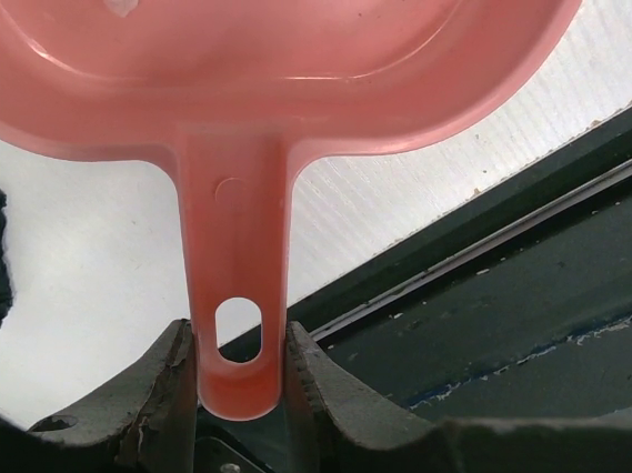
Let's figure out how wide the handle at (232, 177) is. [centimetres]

2.6 cm.

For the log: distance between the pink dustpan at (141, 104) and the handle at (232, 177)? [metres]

0.032 m.

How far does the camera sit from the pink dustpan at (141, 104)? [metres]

0.125 m.

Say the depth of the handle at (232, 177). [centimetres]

11.7 cm.

